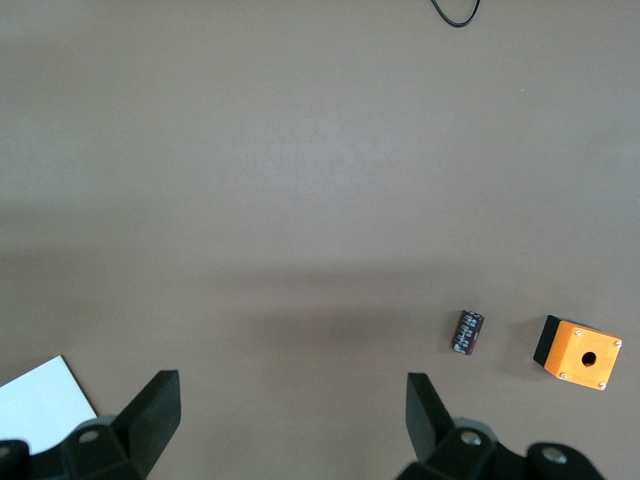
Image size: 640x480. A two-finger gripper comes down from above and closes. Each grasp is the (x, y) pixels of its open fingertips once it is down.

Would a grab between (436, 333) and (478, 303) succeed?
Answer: No

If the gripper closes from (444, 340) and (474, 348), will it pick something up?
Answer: Yes

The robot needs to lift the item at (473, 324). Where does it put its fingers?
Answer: [[445, 321], [483, 339]]

